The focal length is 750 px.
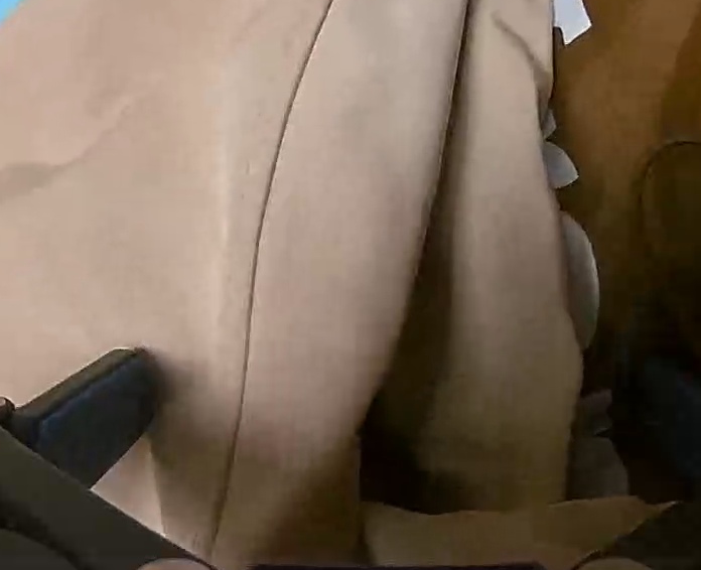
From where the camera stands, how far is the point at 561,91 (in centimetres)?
17.4

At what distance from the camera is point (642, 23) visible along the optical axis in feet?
0.521

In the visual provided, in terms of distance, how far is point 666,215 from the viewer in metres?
0.139

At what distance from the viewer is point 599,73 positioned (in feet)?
0.544

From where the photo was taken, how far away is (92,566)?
6.2cm

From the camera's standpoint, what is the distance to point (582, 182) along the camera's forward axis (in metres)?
0.162

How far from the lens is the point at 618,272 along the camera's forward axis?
0.479 feet

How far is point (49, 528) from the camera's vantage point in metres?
0.065

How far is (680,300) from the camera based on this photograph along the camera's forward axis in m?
0.133
